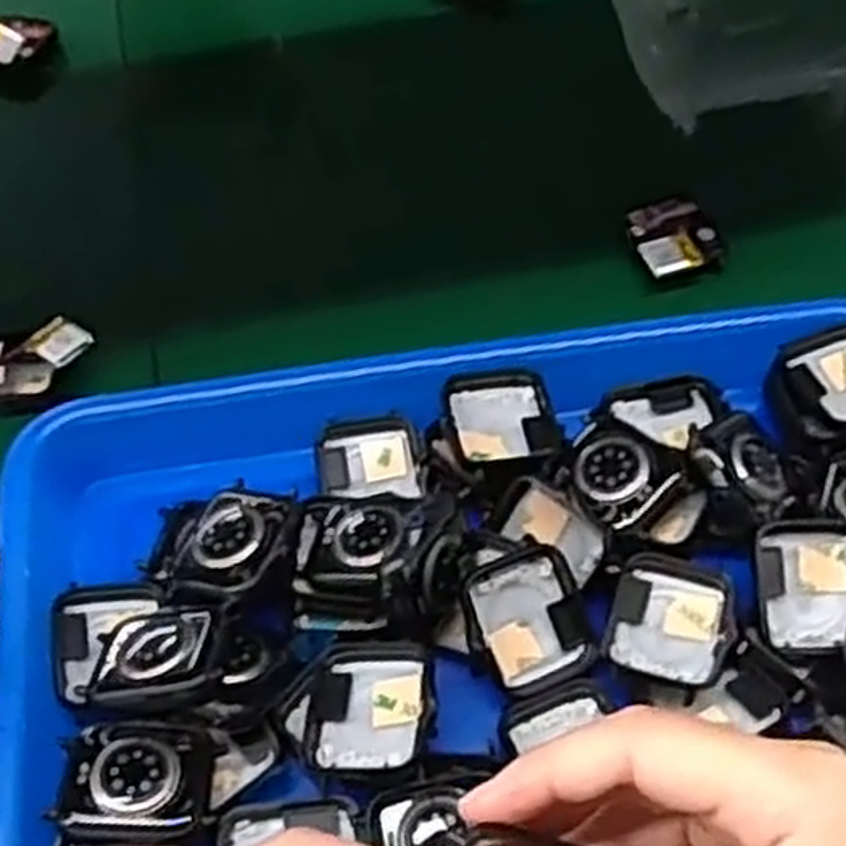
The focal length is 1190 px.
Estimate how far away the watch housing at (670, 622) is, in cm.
37.0
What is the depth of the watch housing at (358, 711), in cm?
35.4
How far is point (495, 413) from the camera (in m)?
0.400
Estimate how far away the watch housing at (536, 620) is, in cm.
36.9
